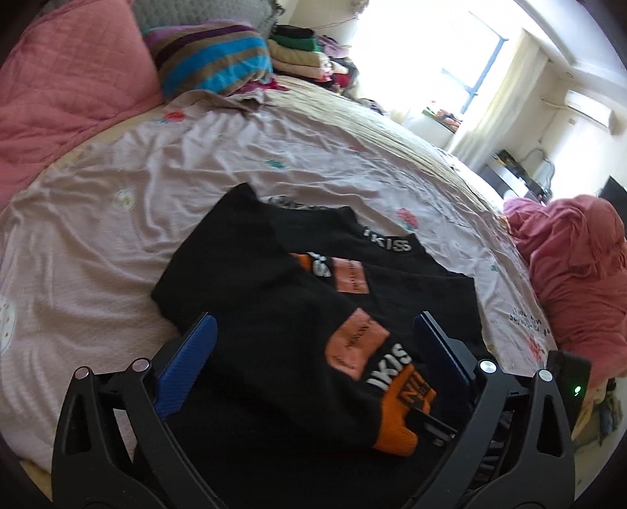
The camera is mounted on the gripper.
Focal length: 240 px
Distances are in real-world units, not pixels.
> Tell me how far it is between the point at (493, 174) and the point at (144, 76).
348.6 centimetres
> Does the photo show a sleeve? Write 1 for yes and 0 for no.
1
